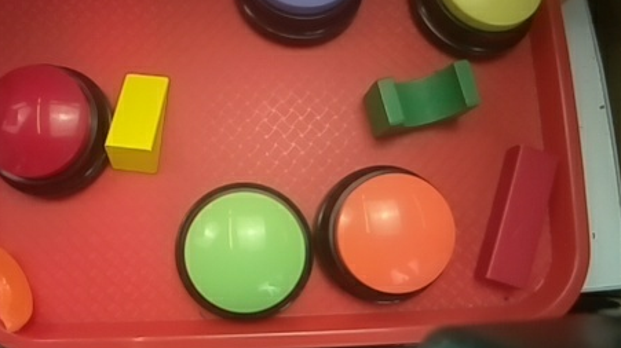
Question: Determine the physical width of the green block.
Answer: 3 cm

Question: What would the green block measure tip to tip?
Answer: 7 cm

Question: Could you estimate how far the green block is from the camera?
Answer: 29 cm

